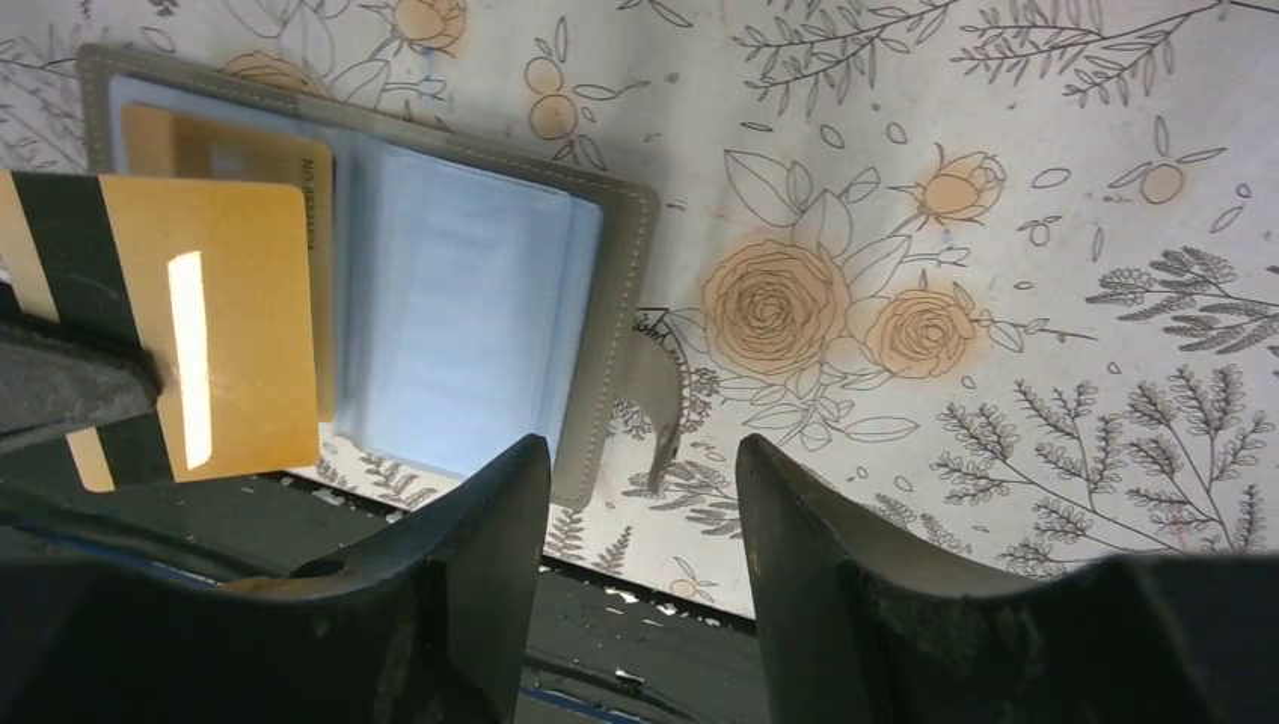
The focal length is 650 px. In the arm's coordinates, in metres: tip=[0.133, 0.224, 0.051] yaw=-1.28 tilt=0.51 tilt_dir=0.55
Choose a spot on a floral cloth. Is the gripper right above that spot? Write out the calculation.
Floral cloth: pixel (961, 285)
Where the gripper would land: (666, 371)
Offset right in the image: about 0.079 m
Offset up in the image: about 0.028 m
Image right, in the arm's axes = (cos(yaw), sin(yaw)) = (cos(-1.28), sin(-1.28)) = (0.287, -0.958)
Image up, in the arm's axes = (-sin(yaw), cos(yaw)) = (0.958, 0.287)
Move = offset right * image right + offset up * image up = 0.079 * (0.287, -0.958) + 0.028 * (0.958, 0.287) = (0.049, -0.068) m
Goal = tip + move = (0.133, 0.224) + (0.049, -0.068) = (0.182, 0.156) m
Distance to move = sqrt(0.049^2 + (-0.068)^2) = 0.084 m
Lined up (within 0.02 m)? 0.084 >= 0.02, so no
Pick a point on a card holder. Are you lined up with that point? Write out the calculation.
Card holder: pixel (392, 151)
Where the gripper would land: (666, 371)
Offset right in the image: about -0.070 m
Offset up in the image: about 0.063 m
Image right, in the arm's axes = (cos(yaw), sin(yaw)) = (cos(-1.28), sin(-1.28)) = (0.287, -0.958)
Image up, in the arm's axes = (-sin(yaw), cos(yaw)) = (0.958, 0.287)
Move = offset right * image right + offset up * image up = -0.070 * (0.287, -0.958) + 0.063 * (0.958, 0.287) = (0.040, 0.085) m
Goal = tip + move = (0.133, 0.224) + (0.040, 0.085) = (0.173, 0.309) m
Distance to move = sqrt(0.040^2 + 0.085^2) = 0.094 m
Lined up (within 0.02 m)? 0.094 >= 0.02, so no
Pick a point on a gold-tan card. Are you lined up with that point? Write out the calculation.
Gold-tan card: pixel (189, 147)
Where the gripper would land: (666, 371)
Offset right in the image: about -0.123 m
Offset up in the image: about 0.065 m
Image right, in the arm's axes = (cos(yaw), sin(yaw)) = (cos(-1.28), sin(-1.28)) = (0.287, -0.958)
Image up, in the arm's axes = (-sin(yaw), cos(yaw)) = (0.958, 0.287)
Move = offset right * image right + offset up * image up = -0.123 * (0.287, -0.958) + 0.065 * (0.958, 0.287) = (0.027, 0.136) m
Goal = tip + move = (0.133, 0.224) + (0.027, 0.136) = (0.160, 0.360) m
Distance to move = sqrt(0.027^2 + 0.136^2) = 0.139 m
Lined up (within 0.02 m)? 0.139 >= 0.02, so no
